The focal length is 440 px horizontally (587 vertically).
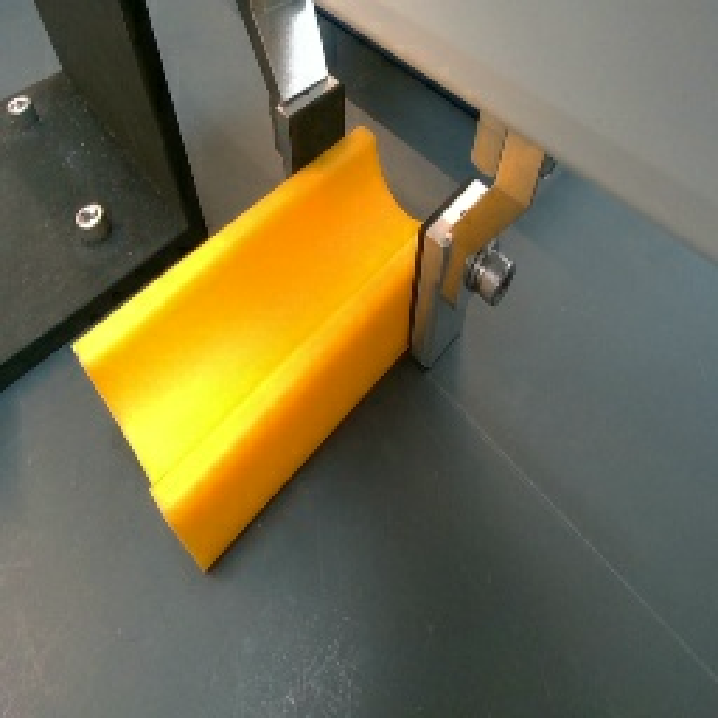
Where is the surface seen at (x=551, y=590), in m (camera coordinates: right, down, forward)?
(0.049, 0.043, 0.107)

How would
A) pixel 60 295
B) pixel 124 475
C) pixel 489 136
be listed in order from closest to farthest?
pixel 489 136, pixel 124 475, pixel 60 295

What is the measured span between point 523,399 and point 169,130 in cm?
12.5

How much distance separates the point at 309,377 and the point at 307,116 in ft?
0.204

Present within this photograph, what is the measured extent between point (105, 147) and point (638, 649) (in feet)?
0.722

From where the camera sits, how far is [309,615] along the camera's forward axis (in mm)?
105

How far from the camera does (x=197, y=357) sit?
0.365ft

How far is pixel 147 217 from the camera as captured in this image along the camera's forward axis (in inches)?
6.32

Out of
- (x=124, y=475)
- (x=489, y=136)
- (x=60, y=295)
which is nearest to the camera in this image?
(x=489, y=136)

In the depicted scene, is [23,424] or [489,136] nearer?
[489,136]

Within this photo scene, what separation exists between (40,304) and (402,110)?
156 mm

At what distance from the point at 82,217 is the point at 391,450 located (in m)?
0.123

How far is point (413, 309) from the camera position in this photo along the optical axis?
0.403 feet

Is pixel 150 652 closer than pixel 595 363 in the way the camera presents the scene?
Yes

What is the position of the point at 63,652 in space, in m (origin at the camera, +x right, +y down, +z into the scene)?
(-0.068, 0.052, 0.102)

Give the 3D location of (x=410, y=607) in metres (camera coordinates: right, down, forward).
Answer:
(0.014, 0.045, 0.105)

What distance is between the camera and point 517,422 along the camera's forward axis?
12.7 centimetres

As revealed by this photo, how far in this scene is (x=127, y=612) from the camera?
0.106 meters

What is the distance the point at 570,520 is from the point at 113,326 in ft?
0.400

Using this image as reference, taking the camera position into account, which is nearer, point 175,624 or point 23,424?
point 175,624

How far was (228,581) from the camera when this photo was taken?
10.9cm

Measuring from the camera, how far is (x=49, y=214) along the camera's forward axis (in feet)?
0.532

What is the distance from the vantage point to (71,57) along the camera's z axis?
7.16 inches
